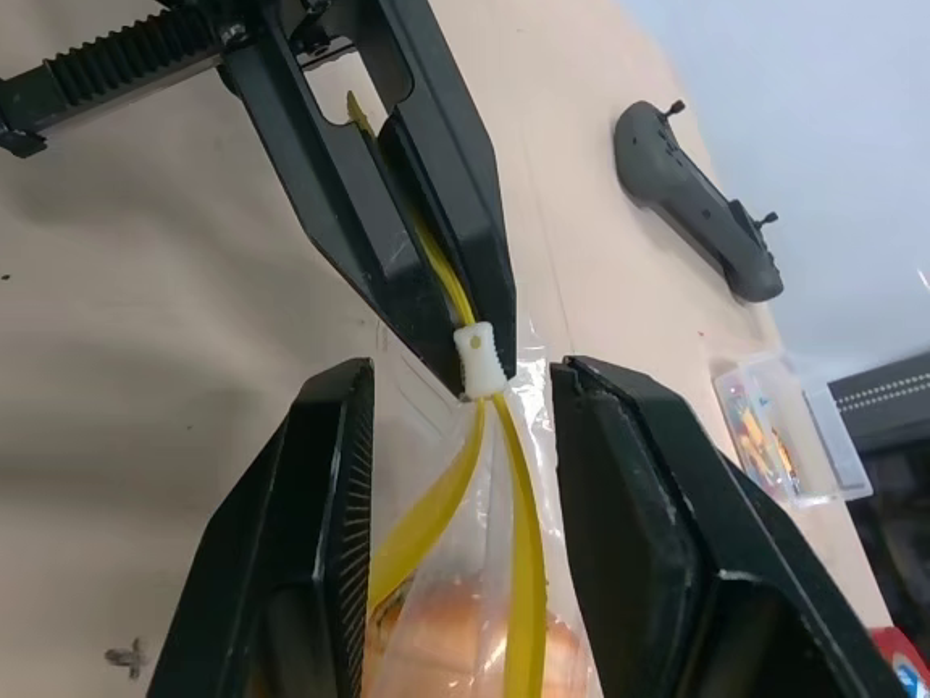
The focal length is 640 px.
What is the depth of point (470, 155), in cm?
11.2
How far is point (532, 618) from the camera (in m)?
0.094
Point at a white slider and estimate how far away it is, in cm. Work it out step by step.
Position in the image: (480, 356)
Edge pixels: (473, 324), (488, 397)
Apparent span = √((488 − 473)² + (397 − 324)²) = 75 px
Actual span ≈ 1.3 cm
Distance from the camera = focal length × actual span / apparent span = 640 × 1.3 / 75 = 11.1 cm
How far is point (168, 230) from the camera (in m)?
0.178
